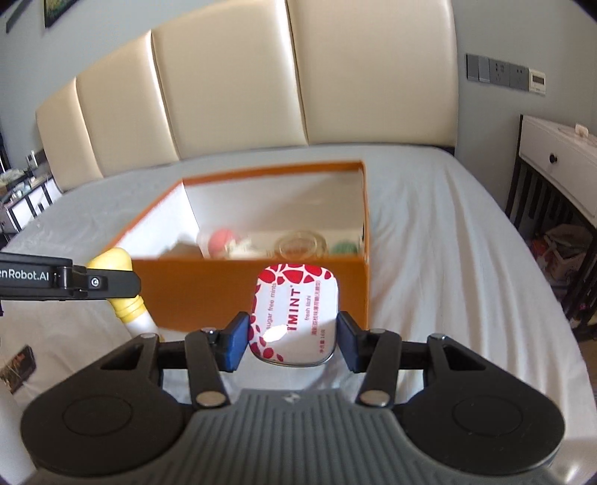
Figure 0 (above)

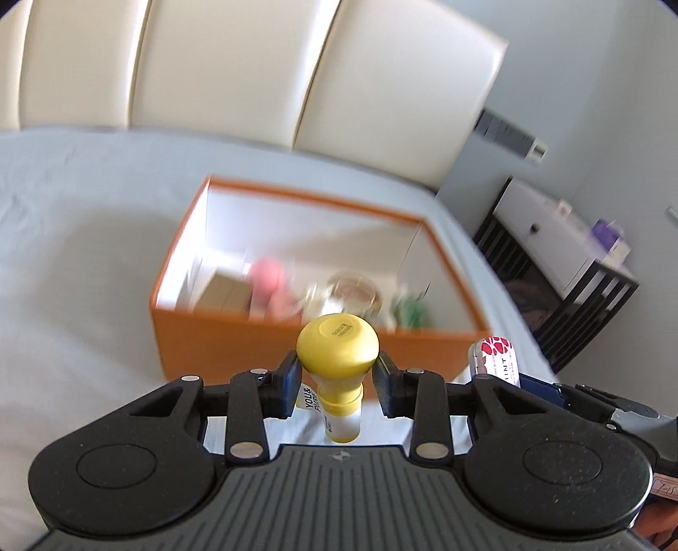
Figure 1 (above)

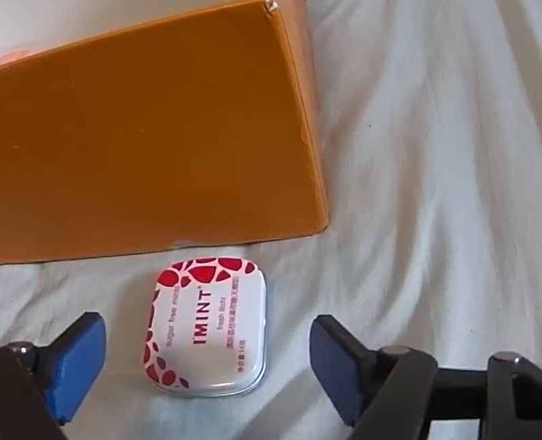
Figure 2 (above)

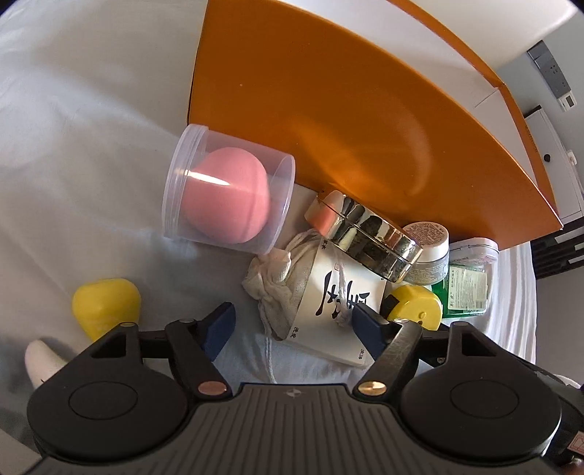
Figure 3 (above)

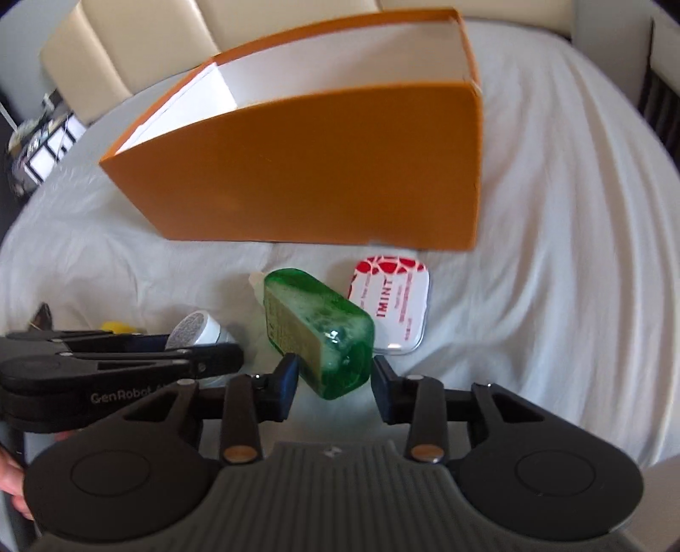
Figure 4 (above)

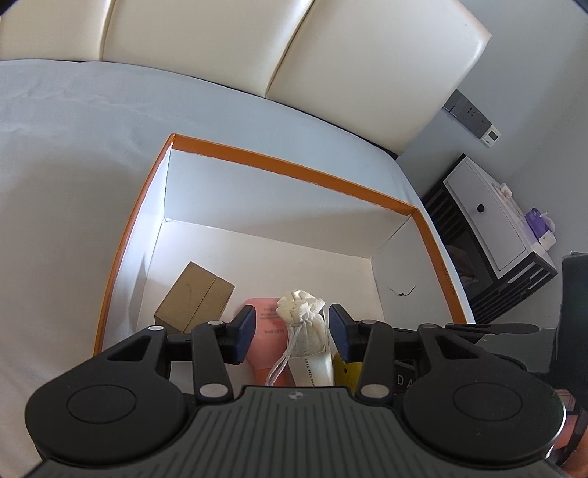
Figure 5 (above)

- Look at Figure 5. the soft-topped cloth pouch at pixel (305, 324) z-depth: 192 millimetres.
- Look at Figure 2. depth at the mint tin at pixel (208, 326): 194 millimetres.
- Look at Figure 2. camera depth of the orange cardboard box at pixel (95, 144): 179 millimetres.
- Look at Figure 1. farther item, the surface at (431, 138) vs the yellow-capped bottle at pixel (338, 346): The surface at (431, 138).
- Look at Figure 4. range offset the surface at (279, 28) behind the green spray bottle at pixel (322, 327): 464 millimetres.
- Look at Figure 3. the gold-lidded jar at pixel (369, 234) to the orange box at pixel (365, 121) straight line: 56 millimetres.
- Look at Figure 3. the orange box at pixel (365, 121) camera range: 118 millimetres.
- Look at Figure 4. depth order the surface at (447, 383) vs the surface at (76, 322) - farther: The surface at (76, 322).
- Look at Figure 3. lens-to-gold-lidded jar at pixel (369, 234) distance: 134 millimetres.
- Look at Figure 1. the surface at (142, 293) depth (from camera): 313 millimetres.
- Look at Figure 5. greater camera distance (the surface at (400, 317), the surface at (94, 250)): The surface at (400, 317).
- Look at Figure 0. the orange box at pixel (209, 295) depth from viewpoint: 247 millimetres.
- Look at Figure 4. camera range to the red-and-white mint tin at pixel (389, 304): 167 millimetres.
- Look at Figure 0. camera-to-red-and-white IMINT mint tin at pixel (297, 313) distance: 131 millimetres.
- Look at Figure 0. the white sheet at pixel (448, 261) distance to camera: 328 millimetres.
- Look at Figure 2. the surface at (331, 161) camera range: 251 millimetres.
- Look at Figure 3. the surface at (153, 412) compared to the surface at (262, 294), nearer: The surface at (153, 412).
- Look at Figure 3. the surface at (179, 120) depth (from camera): 162 millimetres.
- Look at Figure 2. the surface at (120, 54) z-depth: 149 millimetres.
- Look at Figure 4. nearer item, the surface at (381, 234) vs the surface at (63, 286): The surface at (381, 234).
